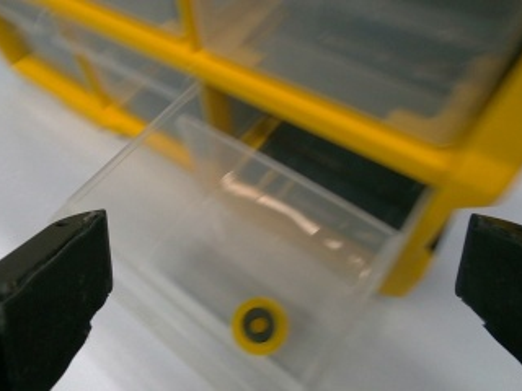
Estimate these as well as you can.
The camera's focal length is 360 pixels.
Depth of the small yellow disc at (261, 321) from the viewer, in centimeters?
About 18.6 centimeters.

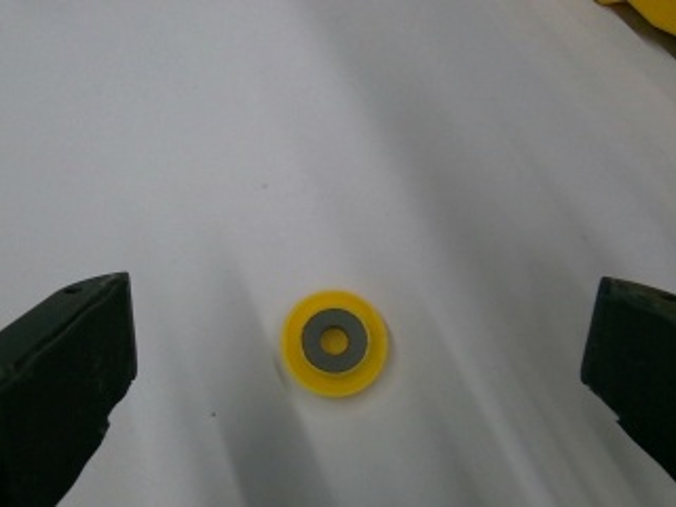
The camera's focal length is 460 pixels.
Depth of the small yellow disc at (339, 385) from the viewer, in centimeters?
About 12.3 centimeters.

